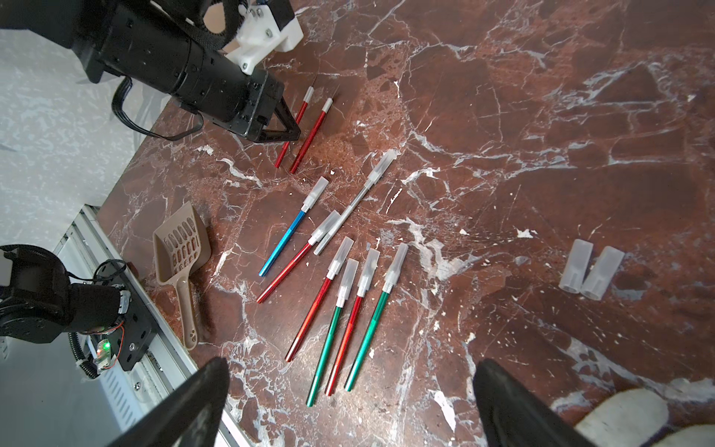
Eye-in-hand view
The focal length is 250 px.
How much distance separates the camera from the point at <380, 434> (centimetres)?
22.4 centimetres
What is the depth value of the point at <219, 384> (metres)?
0.089 metres
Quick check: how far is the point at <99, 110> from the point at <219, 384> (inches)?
27.7 inches
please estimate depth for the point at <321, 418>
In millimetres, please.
247 millimetres
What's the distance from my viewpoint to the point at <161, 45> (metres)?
0.199 metres
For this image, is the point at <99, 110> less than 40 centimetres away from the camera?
No
